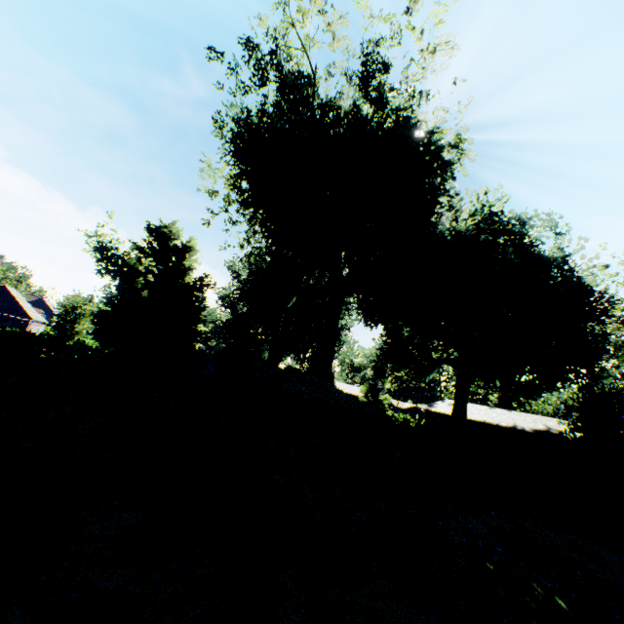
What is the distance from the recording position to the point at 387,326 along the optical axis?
4341 centimetres

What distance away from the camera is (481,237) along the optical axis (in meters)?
29.4

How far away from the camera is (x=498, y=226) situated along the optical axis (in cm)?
2705

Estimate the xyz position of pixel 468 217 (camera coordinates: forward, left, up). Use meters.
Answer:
(28.56, -14.33, 8.61)

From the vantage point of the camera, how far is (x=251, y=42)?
15.5 metres

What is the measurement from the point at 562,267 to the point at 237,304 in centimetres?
5181

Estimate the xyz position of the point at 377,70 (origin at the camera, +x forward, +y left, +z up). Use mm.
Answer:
(15555, -3281, 12031)

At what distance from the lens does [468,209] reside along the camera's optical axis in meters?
28.8

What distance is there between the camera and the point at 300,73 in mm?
16922

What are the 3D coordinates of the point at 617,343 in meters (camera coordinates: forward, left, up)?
(31.88, -31.23, -3.24)

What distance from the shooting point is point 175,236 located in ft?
172

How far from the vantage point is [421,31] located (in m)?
15.5

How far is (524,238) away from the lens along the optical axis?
25.5m

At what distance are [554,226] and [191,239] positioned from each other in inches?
1991

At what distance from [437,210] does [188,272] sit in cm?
4228
